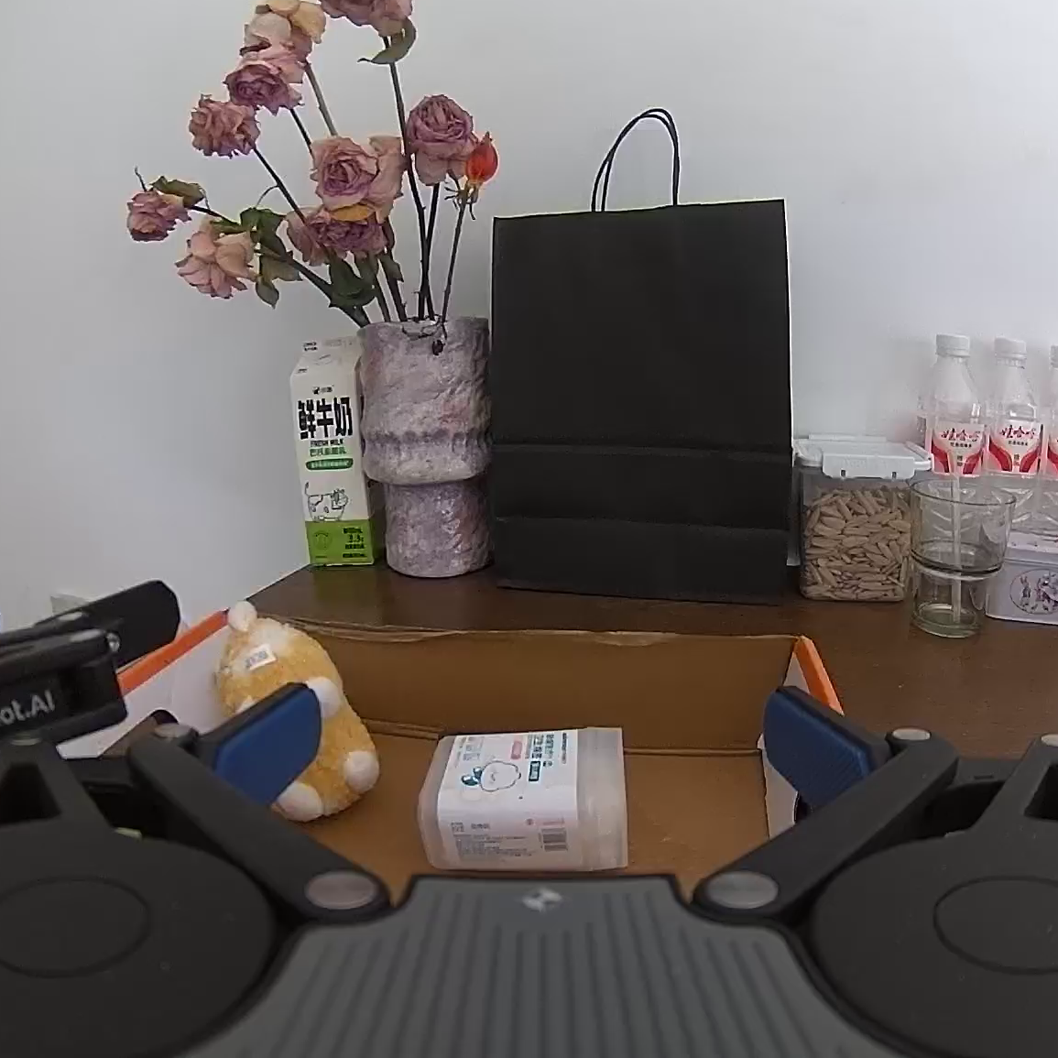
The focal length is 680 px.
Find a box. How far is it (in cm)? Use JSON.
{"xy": [342, 501], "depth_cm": 67.7}
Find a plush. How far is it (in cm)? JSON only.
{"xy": [266, 654], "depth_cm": 26.3}
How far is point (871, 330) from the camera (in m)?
0.57
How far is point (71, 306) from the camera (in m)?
0.87
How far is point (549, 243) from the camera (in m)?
0.55
